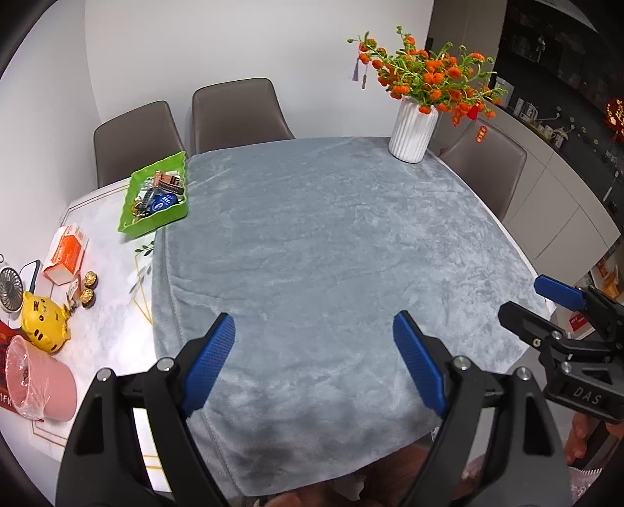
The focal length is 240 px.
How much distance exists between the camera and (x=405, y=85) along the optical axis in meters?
0.412

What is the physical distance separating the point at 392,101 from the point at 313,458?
1.600 metres

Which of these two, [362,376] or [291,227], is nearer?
[362,376]

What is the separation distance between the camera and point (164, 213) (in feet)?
1.373

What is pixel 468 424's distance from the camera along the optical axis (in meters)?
0.044

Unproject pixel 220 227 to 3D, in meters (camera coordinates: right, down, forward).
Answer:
(-0.182, -0.050, 0.448)

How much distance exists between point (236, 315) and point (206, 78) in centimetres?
107.2

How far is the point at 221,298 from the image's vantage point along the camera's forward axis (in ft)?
1.175

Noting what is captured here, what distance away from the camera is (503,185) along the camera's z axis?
0.937 metres

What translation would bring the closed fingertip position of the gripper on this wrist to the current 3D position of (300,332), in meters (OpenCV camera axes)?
(-0.018, 0.082, 0.207)

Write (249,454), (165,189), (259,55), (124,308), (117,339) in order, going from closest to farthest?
(249,454)
(117,339)
(124,308)
(165,189)
(259,55)

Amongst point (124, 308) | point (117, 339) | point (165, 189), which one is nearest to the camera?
point (117, 339)

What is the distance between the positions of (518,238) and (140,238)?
2.566 m

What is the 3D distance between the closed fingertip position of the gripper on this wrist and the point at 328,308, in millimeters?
241

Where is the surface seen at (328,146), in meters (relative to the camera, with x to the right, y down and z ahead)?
(0.050, -0.325, 0.676)

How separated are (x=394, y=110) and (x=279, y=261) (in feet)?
4.412

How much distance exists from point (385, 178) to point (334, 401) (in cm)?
53.6

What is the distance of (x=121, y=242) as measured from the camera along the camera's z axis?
1.376 ft

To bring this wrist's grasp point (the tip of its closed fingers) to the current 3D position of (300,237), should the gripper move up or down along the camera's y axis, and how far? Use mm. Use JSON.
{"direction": "up", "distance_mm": 65}

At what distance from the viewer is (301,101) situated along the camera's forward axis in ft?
3.459

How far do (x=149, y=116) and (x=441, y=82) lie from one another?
105.4 cm

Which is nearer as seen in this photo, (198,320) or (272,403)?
(272,403)

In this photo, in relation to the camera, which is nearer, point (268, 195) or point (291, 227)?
point (291, 227)

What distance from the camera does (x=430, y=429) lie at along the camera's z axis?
0.248 meters

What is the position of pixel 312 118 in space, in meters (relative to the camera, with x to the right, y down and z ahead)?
(-0.001, -0.732, 1.151)

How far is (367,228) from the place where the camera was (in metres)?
0.476

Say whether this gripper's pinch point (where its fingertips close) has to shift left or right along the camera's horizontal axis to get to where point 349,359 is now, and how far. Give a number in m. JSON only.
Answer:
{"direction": "right", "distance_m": 0.053}
